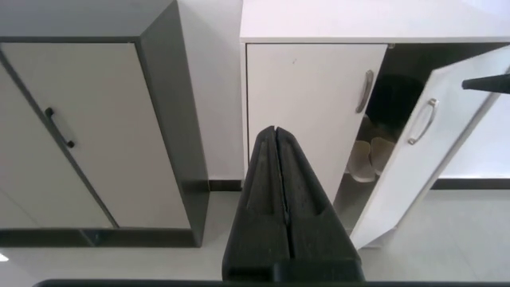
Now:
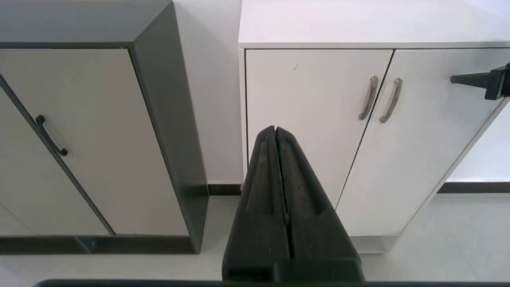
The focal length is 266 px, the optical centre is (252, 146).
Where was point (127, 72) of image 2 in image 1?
[134, 66]
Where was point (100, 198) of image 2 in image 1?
[105, 190]
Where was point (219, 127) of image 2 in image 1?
[220, 123]
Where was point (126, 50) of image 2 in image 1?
[132, 45]
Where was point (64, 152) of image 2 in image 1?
[71, 144]
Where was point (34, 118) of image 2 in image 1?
[43, 110]
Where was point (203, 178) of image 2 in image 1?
[204, 174]
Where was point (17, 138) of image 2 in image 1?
[27, 130]
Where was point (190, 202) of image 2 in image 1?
[192, 197]
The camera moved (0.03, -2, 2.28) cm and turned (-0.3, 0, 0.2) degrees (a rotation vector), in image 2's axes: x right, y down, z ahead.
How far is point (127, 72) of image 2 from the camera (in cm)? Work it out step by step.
In image 1: (134, 66)
Lens distortion: small
Corrected for the turn = (134, 66) rotated by (0.3, 0, -0.2) degrees = (134, 65)
Disparity in x = 134 - 127 = 7 px, too small to triangulate
Depth: about 48.5 cm
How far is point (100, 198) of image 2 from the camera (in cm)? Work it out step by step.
In image 1: (105, 190)
Lens distortion: small
Corrected for the turn = (105, 190) rotated by (0.3, 0, -0.2) degrees = (105, 189)
Disparity in y = 189 - 198 = -9 px, too small to triangulate
Depth: about 76.1 cm
